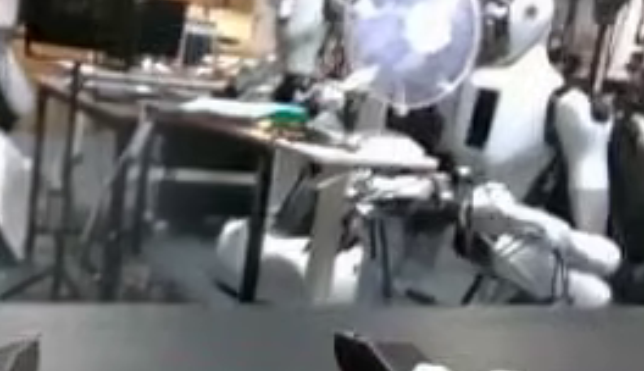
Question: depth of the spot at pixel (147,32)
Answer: 4.03 m

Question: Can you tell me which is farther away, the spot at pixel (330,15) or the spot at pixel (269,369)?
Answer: The spot at pixel (330,15)

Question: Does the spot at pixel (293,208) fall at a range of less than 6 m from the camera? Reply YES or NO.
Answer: YES

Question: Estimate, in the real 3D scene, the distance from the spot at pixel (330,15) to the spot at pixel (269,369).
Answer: 2.49 m

